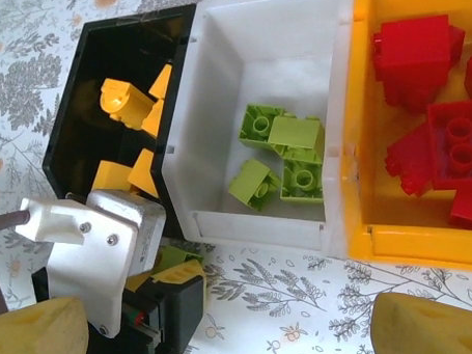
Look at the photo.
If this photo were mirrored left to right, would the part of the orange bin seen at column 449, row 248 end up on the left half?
yes
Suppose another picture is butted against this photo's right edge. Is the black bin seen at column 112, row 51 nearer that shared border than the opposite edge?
no
